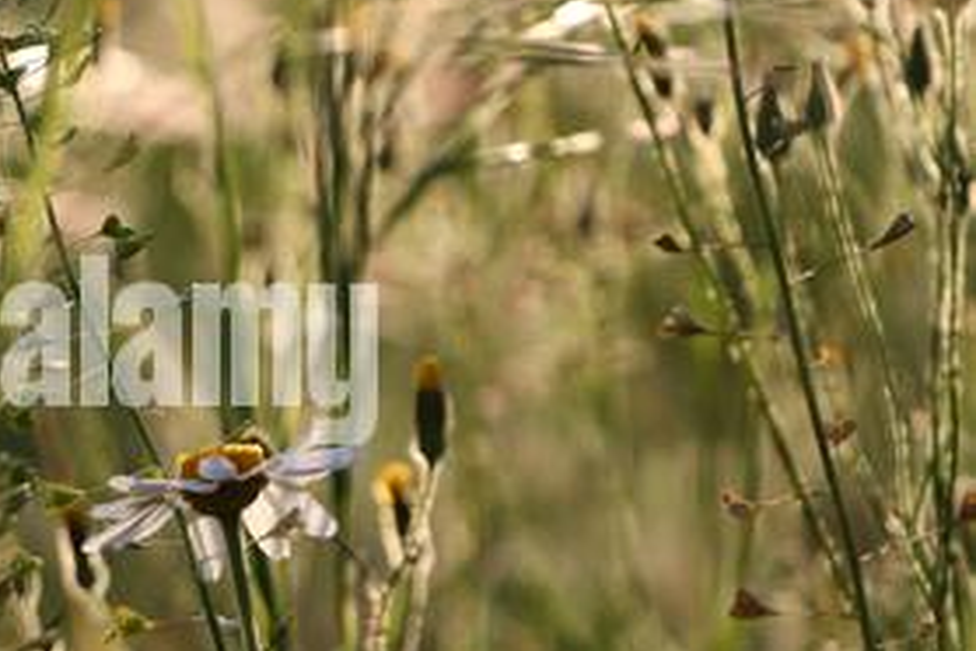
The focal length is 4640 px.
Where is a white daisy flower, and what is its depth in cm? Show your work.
Pixel: (225, 502)
Edges: (85, 540), (351, 463)
Size in pixels = √((351 − 85)² + (540 − 463)²) = 277 px
Real size ≈ 2.5 cm
Depth = focal length × real size ÷ size in pixels = 4640 × 2.5 ÷ 277 = 41.9 cm
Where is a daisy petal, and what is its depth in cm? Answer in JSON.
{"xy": [309, 463], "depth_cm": 42.4}
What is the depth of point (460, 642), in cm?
57.6
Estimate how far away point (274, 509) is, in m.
0.435
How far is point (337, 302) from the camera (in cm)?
49.0
